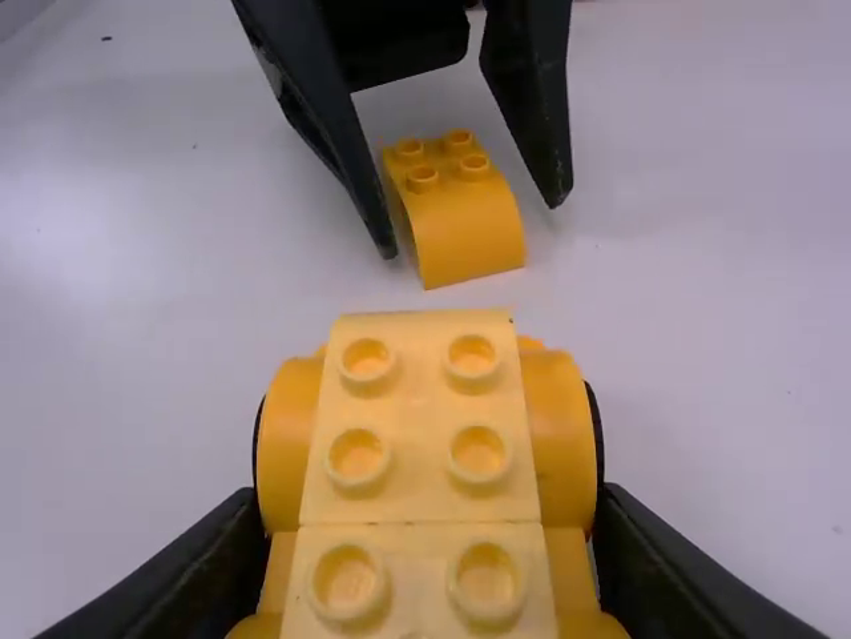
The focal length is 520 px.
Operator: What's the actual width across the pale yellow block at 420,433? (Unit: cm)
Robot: About 3.1 cm
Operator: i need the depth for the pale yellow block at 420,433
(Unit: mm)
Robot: About 75 mm
